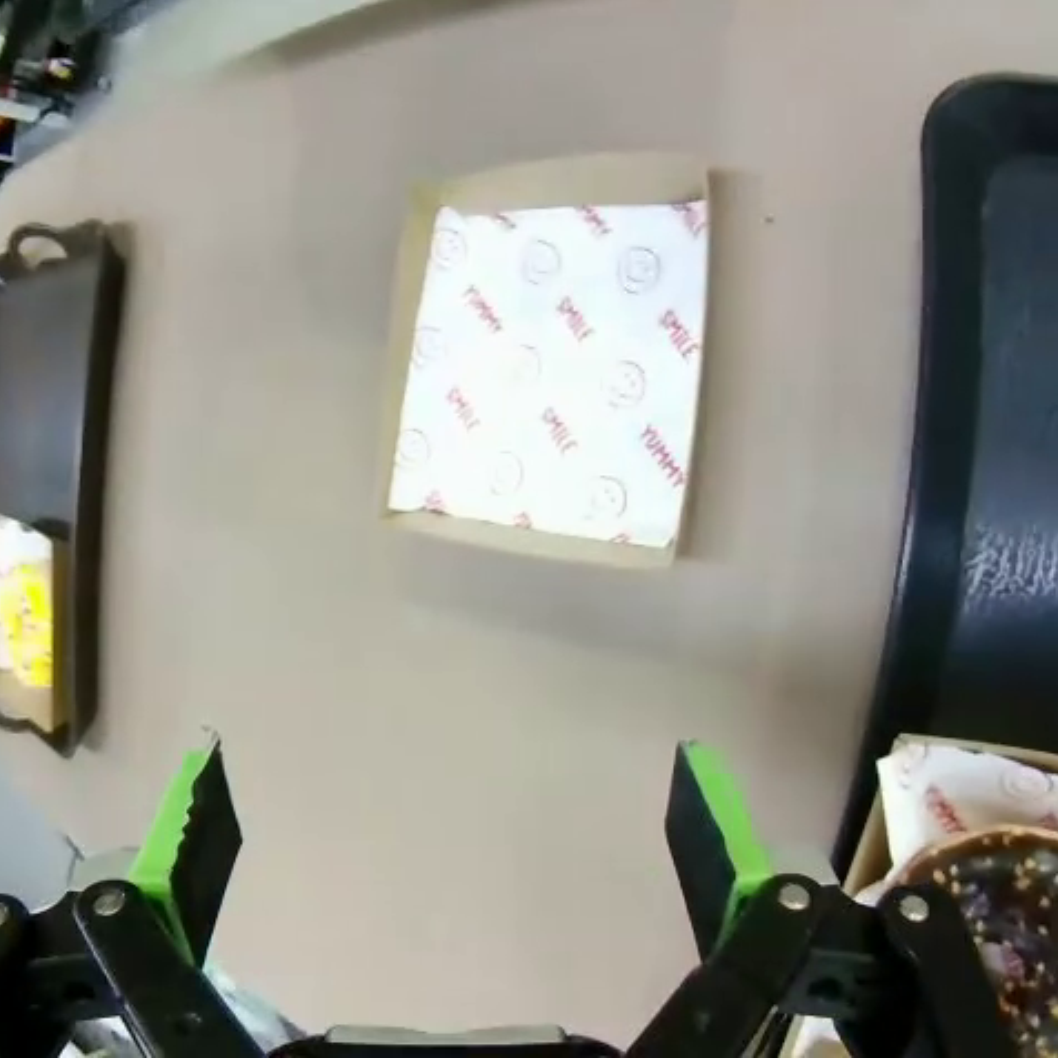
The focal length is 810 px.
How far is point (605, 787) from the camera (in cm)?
30.4
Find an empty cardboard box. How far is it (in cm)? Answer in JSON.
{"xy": [547, 361], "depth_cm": 31.3}
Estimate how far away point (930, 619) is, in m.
0.216
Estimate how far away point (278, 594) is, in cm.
41.7
